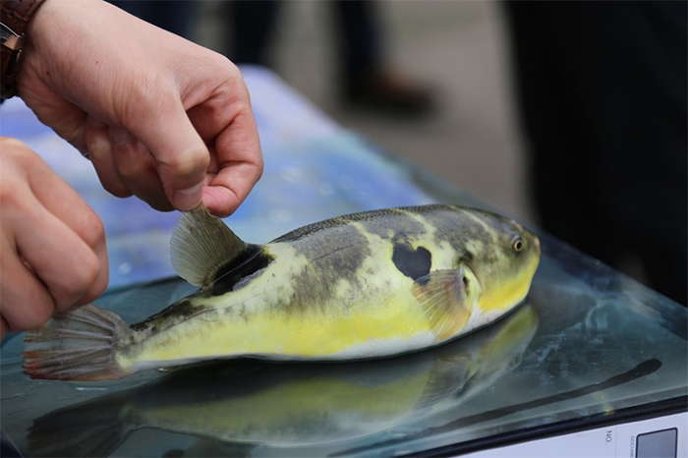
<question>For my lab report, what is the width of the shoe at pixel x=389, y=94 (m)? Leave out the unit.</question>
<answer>0.11</answer>
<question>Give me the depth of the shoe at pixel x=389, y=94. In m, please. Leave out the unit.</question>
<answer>3.59</answer>
